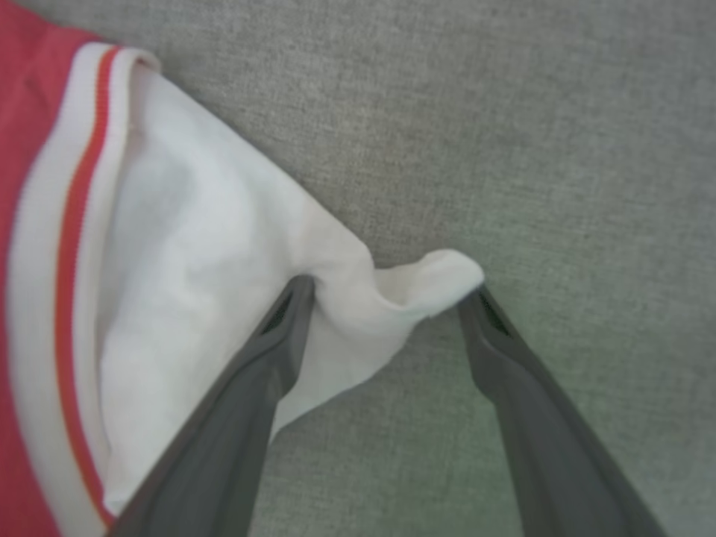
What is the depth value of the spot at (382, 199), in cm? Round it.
9 cm
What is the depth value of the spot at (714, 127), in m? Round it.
0.09 m
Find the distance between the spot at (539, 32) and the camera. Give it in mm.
85 mm
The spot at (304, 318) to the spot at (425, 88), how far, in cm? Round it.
7 cm
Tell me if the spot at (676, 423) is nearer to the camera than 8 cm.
no
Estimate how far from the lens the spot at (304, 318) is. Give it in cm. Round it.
9 cm
